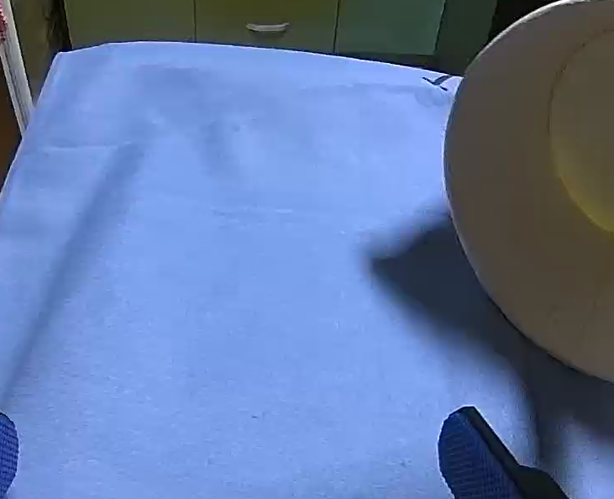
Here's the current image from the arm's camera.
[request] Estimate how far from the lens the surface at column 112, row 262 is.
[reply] 0.193 m.
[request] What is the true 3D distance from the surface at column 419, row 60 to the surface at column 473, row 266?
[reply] 1.825 m.
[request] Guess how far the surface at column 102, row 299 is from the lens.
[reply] 0.181 m.
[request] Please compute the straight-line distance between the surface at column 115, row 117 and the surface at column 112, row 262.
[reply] 0.093 m.
